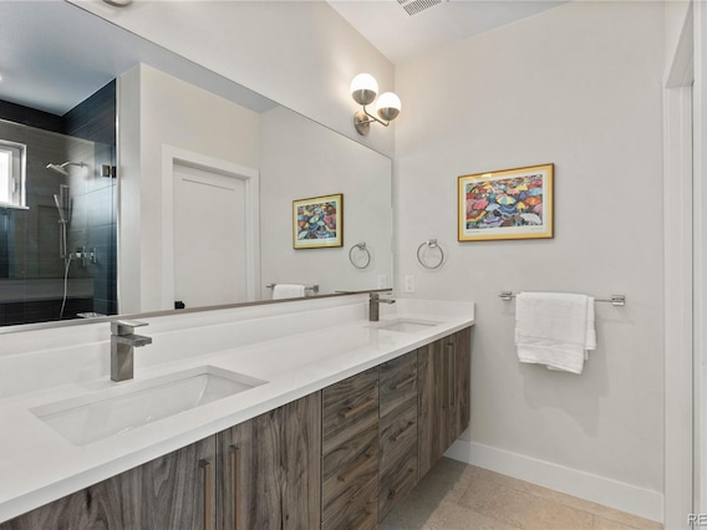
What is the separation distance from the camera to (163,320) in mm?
1280

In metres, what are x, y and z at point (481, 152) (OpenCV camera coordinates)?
(0.77, -0.68, 2.16)

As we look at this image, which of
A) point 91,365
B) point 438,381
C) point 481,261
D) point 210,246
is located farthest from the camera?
point 481,261

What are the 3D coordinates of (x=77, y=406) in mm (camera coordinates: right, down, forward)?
(-695, 357, 953)

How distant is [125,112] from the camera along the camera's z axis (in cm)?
120

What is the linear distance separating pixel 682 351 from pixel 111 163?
2.34 meters

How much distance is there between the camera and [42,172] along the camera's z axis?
1.03m

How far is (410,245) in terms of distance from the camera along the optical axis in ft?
8.02

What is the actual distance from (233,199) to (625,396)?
6.85 feet

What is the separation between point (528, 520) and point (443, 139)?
2.11 meters

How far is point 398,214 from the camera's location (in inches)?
98.1

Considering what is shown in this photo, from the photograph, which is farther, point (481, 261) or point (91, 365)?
point (481, 261)

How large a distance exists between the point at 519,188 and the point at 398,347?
1.21 meters

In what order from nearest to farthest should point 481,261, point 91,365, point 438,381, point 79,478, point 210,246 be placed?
point 79,478
point 91,365
point 210,246
point 438,381
point 481,261

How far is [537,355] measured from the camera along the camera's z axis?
6.18 feet

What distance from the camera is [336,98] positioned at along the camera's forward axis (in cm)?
207

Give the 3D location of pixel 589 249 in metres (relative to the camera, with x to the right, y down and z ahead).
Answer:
(1.23, -0.08, 1.83)

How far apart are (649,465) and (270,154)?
7.65 ft

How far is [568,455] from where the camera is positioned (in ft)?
6.20

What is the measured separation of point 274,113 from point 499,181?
1.29m

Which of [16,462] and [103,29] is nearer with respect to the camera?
[16,462]

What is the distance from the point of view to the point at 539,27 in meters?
1.98
